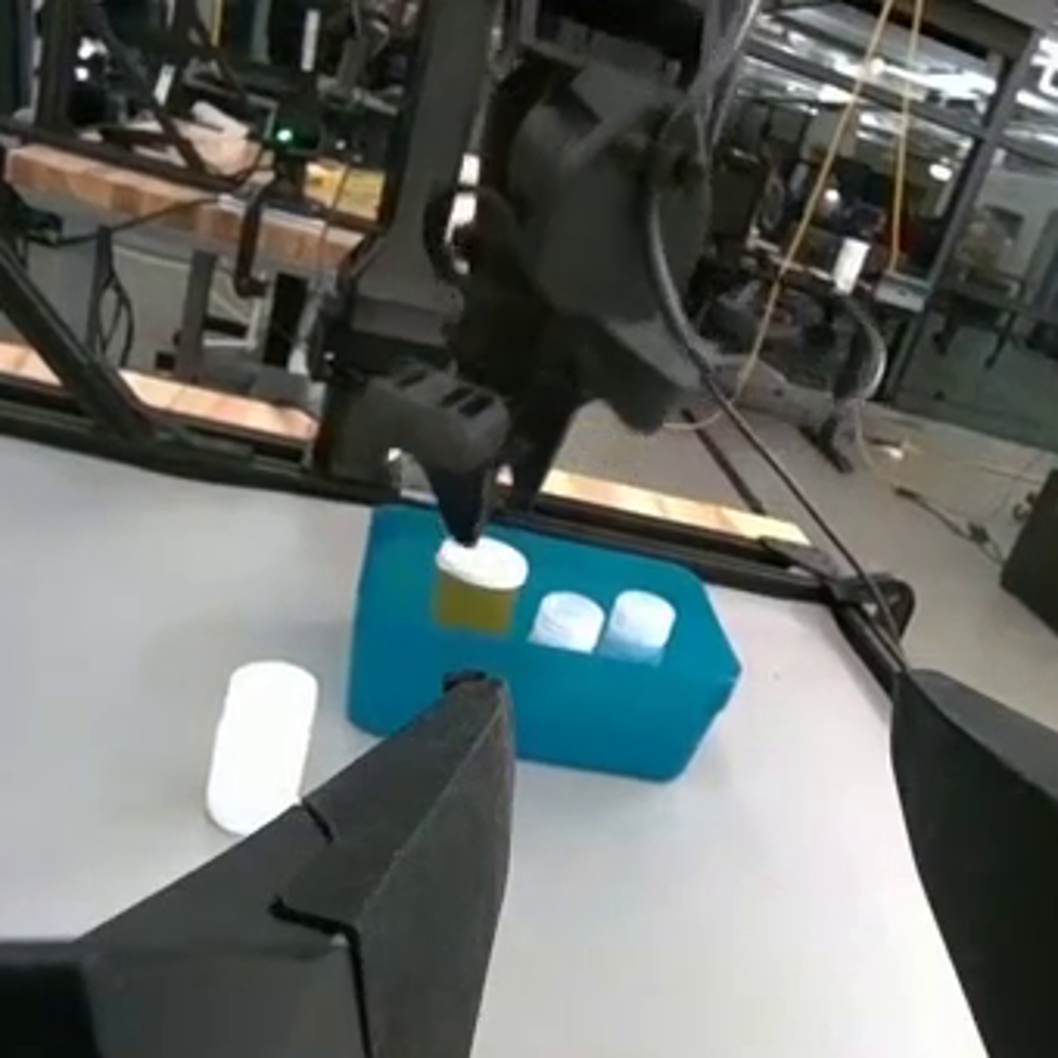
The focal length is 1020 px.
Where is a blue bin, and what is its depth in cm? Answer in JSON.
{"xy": [614, 717], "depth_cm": 50.2}
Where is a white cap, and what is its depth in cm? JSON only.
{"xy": [571, 617], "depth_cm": 51.8}
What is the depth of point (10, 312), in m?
0.646
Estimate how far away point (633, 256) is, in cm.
34.5
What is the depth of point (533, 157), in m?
0.338
